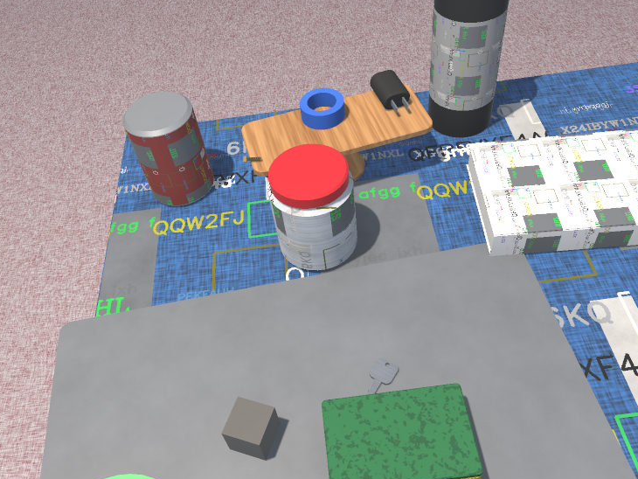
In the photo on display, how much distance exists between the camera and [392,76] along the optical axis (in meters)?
0.676

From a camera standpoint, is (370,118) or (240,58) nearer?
(370,118)

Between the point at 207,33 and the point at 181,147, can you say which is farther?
the point at 207,33

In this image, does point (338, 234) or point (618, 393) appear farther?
point (338, 234)

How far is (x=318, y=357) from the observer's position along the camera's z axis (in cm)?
55.4

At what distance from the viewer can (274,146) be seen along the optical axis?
65.2 cm

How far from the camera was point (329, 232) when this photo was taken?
575 millimetres

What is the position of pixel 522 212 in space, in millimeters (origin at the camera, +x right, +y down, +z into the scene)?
(199, -26, 600)

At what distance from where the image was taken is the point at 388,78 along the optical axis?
2.213ft

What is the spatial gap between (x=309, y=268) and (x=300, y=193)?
0.099 metres

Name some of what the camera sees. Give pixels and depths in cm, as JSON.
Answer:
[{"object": "book", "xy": [570, 191], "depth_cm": 61.2}, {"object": "sponge", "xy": [399, 444], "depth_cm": 46.6}, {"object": "cube", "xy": [251, 428], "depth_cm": 48.2}]

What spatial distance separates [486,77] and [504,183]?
0.420 ft

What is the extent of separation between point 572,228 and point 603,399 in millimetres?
161

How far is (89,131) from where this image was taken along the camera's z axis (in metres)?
1.845

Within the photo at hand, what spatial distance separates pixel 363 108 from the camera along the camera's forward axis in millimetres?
679

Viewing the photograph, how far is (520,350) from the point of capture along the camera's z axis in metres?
0.540

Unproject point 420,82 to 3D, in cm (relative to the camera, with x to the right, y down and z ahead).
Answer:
(30.7, -47.3, 184.5)

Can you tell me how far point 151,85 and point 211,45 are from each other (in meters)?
0.266
